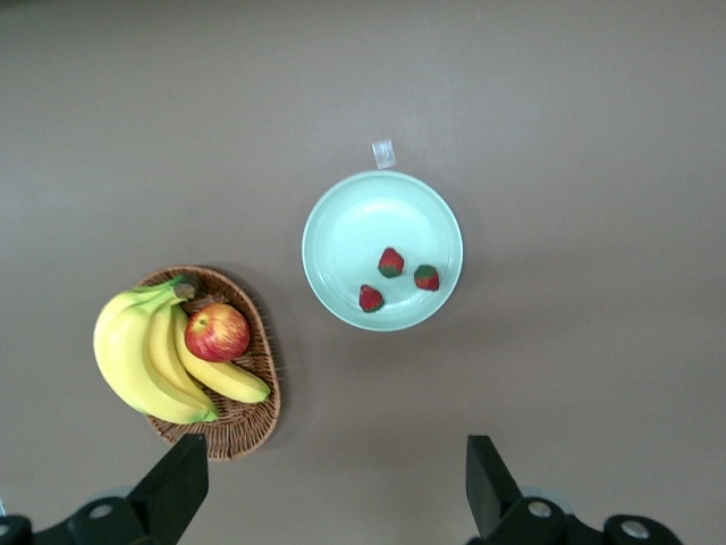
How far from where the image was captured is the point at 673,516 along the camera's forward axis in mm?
593

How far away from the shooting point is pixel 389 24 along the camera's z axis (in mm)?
508

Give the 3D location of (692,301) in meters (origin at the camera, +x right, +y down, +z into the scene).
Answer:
(0.402, 0.030, 0.537)

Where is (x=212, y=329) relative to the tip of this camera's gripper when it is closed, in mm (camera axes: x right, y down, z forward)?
(-175, 1, 365)

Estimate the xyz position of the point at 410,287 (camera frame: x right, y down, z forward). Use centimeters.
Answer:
(5.6, 1.3, 56.2)

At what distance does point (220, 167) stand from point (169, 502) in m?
0.50

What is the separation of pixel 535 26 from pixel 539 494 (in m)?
0.60

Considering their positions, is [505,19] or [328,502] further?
[328,502]

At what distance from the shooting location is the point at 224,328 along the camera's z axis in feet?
1.75

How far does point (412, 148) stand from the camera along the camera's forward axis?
0.53m

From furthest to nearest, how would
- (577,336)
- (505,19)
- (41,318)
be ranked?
1. (41,318)
2. (577,336)
3. (505,19)

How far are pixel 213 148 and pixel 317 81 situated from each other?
15.5 centimetres

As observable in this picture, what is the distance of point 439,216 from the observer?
0.54 meters

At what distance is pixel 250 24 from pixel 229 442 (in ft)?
1.80

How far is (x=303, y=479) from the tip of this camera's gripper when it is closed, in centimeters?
53.6

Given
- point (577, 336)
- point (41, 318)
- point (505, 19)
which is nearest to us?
point (505, 19)

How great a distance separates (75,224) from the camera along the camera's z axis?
0.60 meters

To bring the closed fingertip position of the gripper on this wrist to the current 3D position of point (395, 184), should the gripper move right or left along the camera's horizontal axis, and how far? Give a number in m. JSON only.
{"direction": "right", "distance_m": 0.045}

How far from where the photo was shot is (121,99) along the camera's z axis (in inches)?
21.91

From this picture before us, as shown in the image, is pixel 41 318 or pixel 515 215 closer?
pixel 515 215

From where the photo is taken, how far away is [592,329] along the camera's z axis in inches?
21.86

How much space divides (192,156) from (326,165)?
0.573 ft

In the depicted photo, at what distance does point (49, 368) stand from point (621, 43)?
869 millimetres

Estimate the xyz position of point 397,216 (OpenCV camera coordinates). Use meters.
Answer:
(0.039, -0.076, 0.548)

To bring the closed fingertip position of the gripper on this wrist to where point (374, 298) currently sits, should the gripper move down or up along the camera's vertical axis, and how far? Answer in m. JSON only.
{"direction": "up", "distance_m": 0.037}

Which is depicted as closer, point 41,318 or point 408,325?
point 408,325

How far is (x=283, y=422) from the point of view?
0.62m
